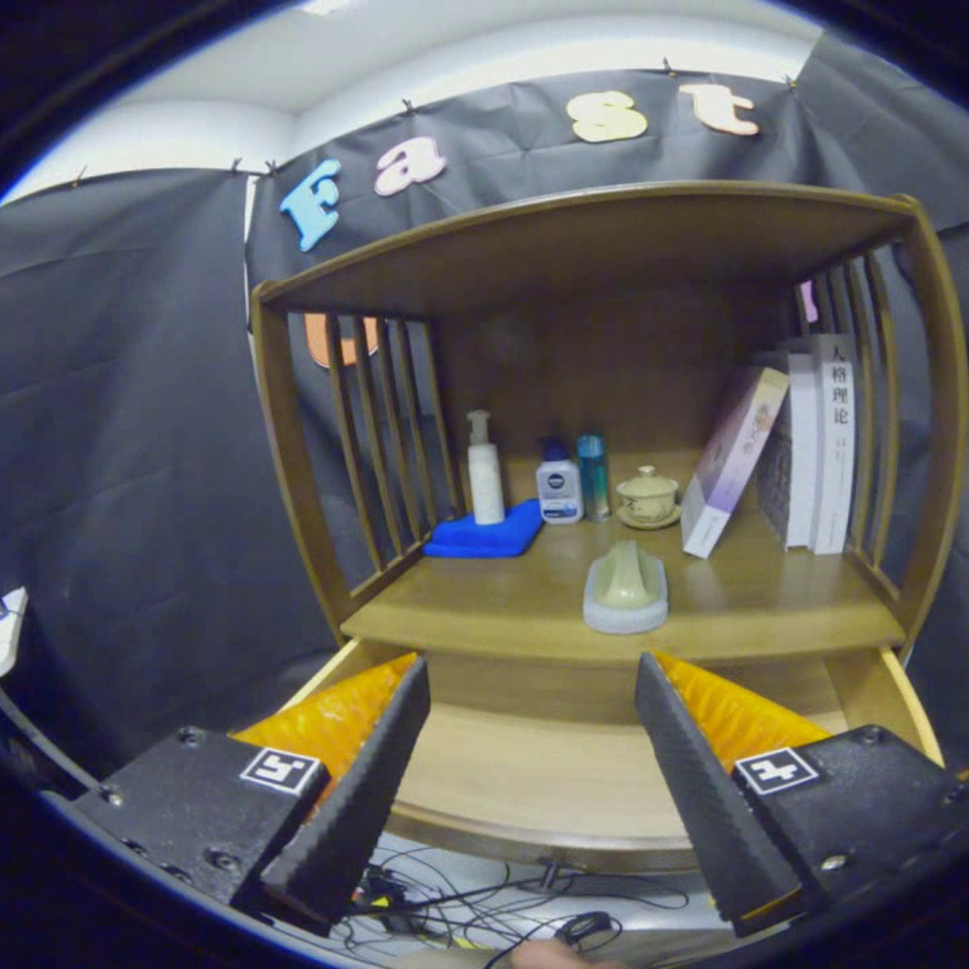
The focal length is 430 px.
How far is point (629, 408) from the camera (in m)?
0.59
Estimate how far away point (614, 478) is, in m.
0.63
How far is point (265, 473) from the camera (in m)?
1.10
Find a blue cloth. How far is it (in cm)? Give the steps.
Position in the image: (466, 540)
Opposite edges: (424, 552), (542, 523)
Span in the image = √((542 − 424)² + (552 − 523)²) = 122 px
Real span ≈ 16.5 cm
Depth = focal length × real span / span in the image = 430 × 16.5 / 122 = 58.2 cm
